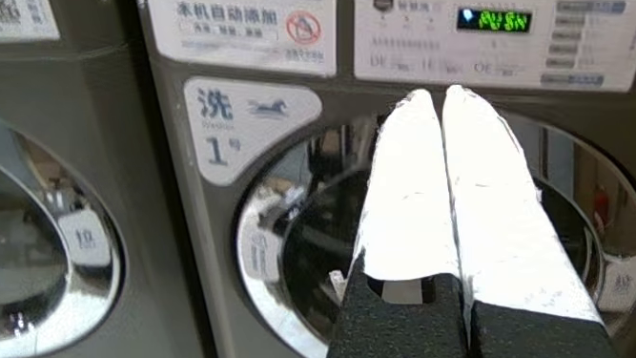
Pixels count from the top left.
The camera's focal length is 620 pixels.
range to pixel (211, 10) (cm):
59
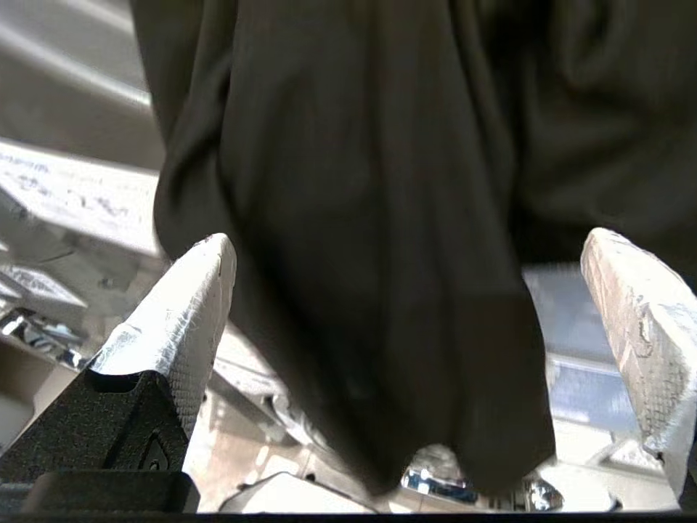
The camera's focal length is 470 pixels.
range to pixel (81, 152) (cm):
23
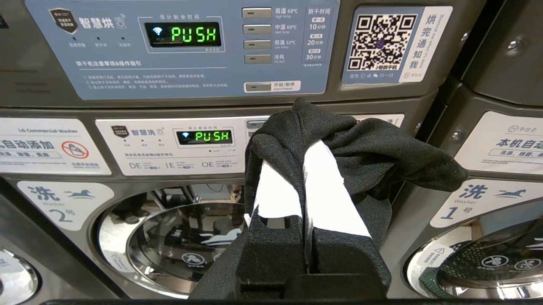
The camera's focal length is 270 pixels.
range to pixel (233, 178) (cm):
42
